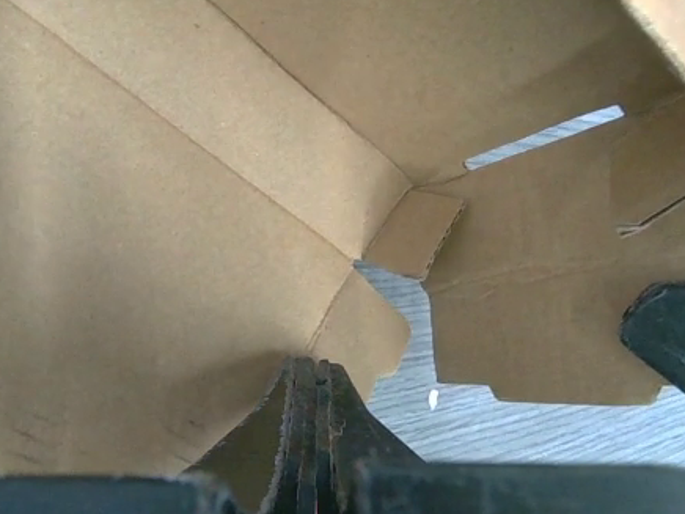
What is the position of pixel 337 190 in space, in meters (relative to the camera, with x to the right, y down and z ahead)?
(-0.001, -0.016, 0.155)

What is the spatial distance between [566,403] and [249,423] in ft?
0.225

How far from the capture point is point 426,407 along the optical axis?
0.180 meters

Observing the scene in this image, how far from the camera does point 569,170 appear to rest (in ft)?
0.412

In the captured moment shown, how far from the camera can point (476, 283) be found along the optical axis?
14.4 centimetres

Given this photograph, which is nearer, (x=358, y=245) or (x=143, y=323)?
(x=143, y=323)

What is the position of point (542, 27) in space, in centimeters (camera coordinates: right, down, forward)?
(3.4, -3.8, 10.7)

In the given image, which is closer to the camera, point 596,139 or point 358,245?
point 596,139

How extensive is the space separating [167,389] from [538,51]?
9.9 cm

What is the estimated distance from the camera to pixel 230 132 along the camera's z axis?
0.139m

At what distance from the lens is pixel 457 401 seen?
0.188 m

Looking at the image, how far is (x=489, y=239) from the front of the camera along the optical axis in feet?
0.465

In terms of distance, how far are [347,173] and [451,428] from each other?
8.5 cm

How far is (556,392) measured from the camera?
130 millimetres

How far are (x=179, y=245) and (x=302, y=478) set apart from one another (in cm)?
6.6

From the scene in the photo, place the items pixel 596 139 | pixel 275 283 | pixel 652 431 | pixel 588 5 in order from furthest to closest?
pixel 652 431, pixel 275 283, pixel 596 139, pixel 588 5

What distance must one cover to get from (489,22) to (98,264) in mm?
87

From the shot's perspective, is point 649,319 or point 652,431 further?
point 652,431

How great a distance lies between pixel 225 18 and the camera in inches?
5.41

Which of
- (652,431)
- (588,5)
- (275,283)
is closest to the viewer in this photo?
(588,5)

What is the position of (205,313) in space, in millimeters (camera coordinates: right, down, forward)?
(-31, 13, 136)

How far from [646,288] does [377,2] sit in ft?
0.237

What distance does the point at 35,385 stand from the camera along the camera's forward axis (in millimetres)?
115
